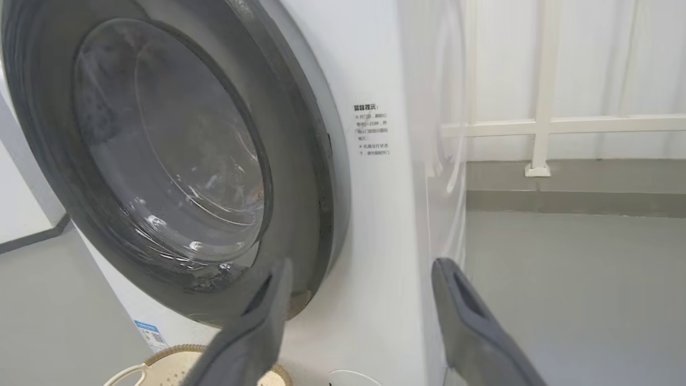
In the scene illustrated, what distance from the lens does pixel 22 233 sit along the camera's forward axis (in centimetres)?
132.7

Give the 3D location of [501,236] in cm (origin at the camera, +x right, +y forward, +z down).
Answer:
(43.3, 95.3, 11.8)

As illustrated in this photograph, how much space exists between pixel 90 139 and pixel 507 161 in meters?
1.094

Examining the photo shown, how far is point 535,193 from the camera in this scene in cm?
100.6

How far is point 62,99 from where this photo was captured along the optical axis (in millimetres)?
432

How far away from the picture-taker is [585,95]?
0.967 m

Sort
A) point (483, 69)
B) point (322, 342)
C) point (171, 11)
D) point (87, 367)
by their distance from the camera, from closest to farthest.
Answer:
point (171, 11), point (322, 342), point (87, 367), point (483, 69)

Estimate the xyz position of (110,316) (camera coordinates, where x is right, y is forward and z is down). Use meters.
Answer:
(-0.584, 0.884, 0.312)

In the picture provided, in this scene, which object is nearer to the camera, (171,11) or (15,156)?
(171,11)

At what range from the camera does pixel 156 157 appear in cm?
52.1

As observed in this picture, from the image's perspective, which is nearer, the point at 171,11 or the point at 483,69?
the point at 171,11

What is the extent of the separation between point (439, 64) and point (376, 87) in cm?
11.7

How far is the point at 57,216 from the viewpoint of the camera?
54.26 inches

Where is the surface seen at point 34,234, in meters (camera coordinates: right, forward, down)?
(-1.205, 1.375, 0.162)

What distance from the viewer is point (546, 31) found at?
0.891 m

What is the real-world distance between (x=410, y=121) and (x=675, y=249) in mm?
884

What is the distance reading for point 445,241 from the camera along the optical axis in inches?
17.80

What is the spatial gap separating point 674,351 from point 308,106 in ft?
2.326

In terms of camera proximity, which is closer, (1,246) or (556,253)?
(556,253)

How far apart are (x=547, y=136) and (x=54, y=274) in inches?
62.05

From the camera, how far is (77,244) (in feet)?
4.298

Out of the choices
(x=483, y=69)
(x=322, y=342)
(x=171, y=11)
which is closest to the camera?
(x=171, y=11)

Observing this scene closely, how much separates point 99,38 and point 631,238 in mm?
1118
